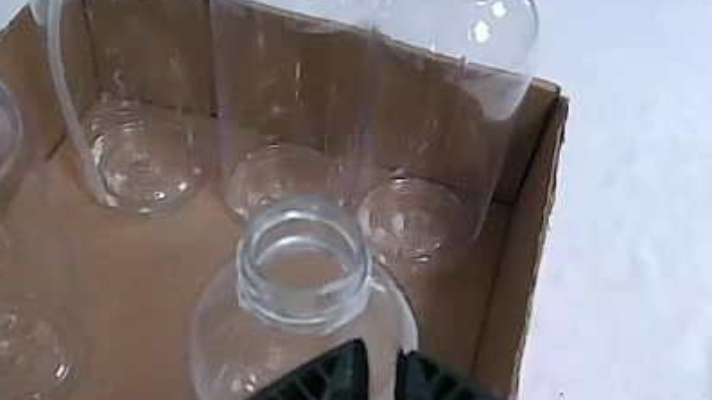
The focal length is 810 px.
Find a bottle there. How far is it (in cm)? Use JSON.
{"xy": [456, 20], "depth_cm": 19.5}
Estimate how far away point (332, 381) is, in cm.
12.5
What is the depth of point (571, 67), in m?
0.344
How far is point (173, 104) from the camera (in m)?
0.273
